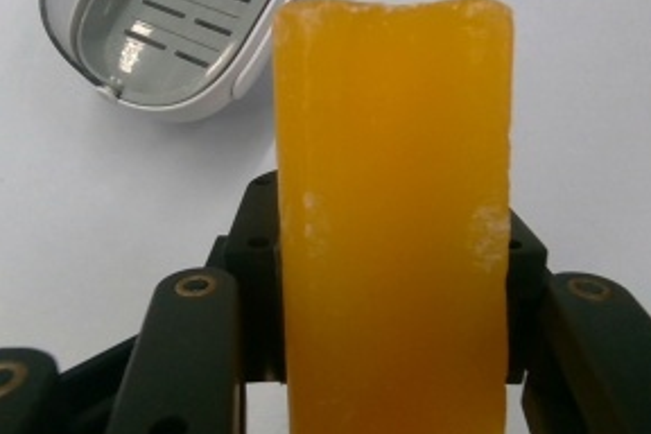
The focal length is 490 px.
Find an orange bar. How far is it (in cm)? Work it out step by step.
Pixel: (394, 73)
Endpoints: (281, 246), (507, 246)
Size in the image = 507 - 281 = 226 px
Actual size ≈ 3.4 cm
Depth = focal length * actual size / size in the image = 490 * 3.4 / 226 = 7.4 cm
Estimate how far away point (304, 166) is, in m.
0.071
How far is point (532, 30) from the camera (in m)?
0.245
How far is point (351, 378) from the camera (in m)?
0.076
